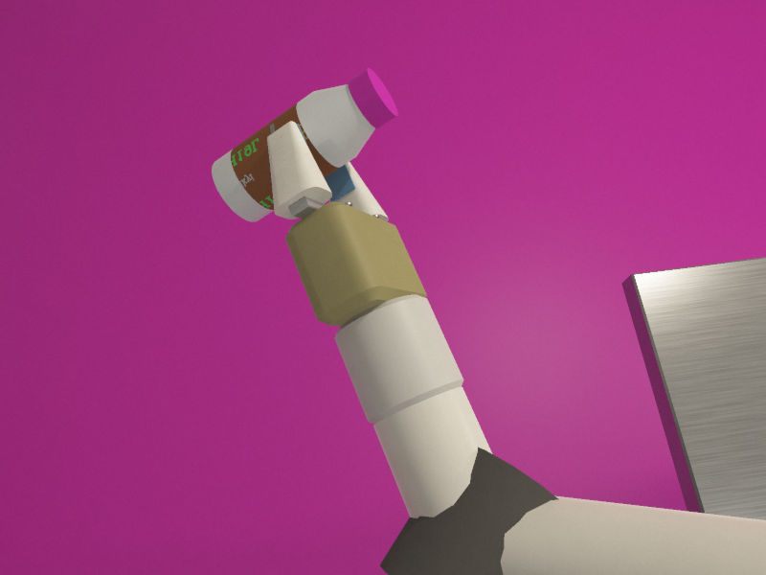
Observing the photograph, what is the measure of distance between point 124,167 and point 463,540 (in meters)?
1.426

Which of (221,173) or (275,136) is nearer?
(275,136)

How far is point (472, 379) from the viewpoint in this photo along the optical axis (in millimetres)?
1297

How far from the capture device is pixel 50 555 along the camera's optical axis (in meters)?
1.181

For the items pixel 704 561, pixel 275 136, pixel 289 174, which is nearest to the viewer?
pixel 704 561

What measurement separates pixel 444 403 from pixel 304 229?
0.110 meters

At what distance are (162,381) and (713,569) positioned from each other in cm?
121.8

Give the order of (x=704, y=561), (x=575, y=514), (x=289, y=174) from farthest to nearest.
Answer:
1. (x=289, y=174)
2. (x=575, y=514)
3. (x=704, y=561)

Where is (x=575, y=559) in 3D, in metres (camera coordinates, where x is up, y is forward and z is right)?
(-0.112, 0.256, 0.080)

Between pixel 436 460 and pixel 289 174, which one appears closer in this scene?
pixel 436 460

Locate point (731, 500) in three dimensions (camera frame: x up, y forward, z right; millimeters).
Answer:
(-185, 539, 302)

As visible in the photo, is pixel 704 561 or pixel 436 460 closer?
pixel 704 561

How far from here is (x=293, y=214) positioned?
30.9 centimetres

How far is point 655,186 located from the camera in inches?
57.35

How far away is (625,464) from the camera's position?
1.237 metres

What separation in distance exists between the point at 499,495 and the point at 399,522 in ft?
3.249

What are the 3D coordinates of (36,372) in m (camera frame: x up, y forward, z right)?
(-0.178, 1.305, -0.728)

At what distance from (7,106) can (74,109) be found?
6.63 inches

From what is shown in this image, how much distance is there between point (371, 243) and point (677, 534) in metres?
0.185

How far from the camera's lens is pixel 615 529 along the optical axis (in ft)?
0.843

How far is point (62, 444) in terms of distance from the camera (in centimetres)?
125.3

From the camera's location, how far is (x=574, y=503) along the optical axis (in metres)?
0.276

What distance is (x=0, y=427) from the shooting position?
4.150ft
